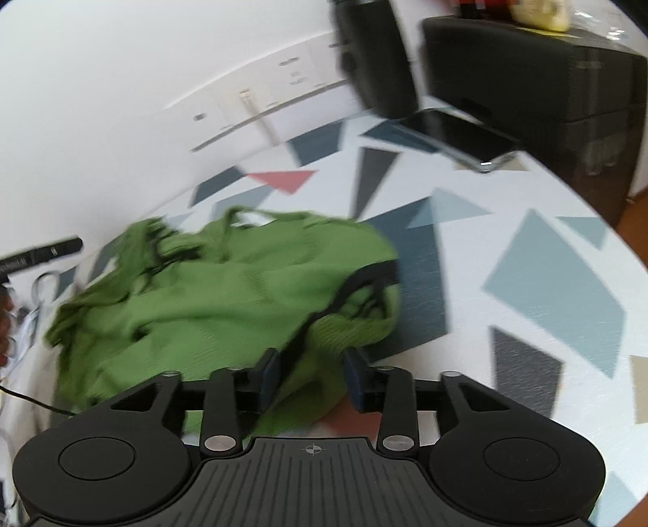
I'm checking: the spot at [540, 403] further than 3 inches from the camera?
(a) No
(b) Yes
=> (b)
Find the distance between the dark phone seen at [458, 136] and the camera.
(a) 12.3 inches
(b) 25.4 inches
(c) 52.3 inches
(d) 107.9 inches
=> (a)
What's the depth of the round table seen at [527, 227] in this frame?
(a) 2.3 inches
(b) 8.5 inches
(c) 4.4 inches
=> (b)
Any idea how far the round table seen at [527, 227] is from the spot at [469, 111]?
(a) 17.3 inches
(b) 6.5 inches
(c) 10.6 inches
=> (c)
